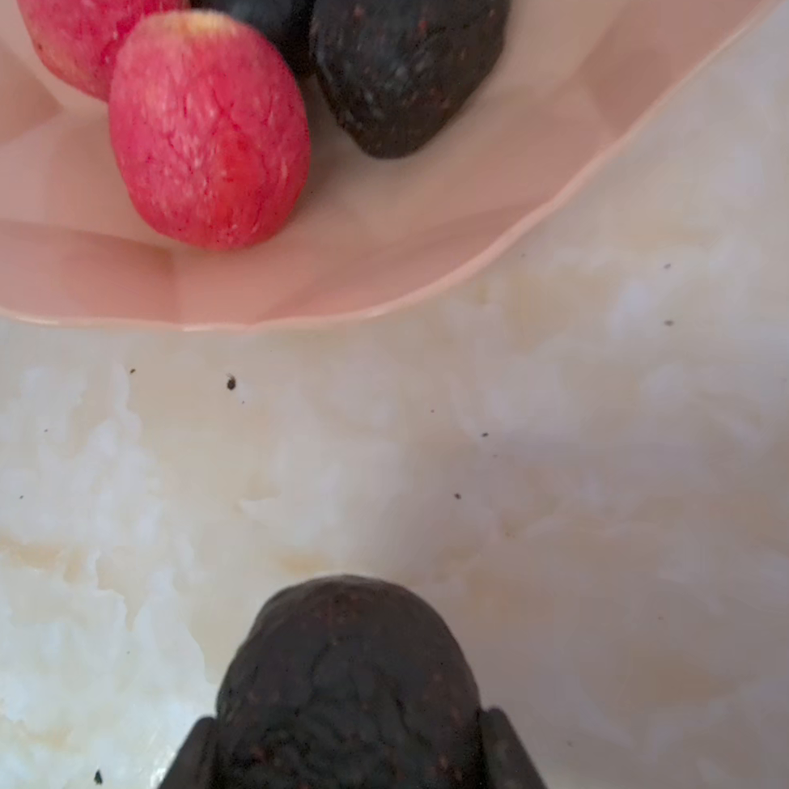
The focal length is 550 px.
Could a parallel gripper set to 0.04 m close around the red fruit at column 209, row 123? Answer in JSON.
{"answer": false}
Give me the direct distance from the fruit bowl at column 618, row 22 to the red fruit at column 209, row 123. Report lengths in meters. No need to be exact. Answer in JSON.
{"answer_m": 0.11}
